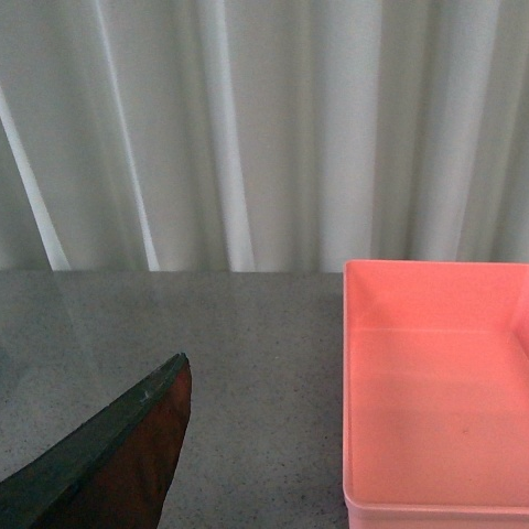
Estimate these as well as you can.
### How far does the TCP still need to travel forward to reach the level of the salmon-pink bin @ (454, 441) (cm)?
21.9 cm.

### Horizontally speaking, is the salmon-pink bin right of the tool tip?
Yes.

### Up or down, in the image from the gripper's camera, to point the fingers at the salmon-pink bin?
Down.

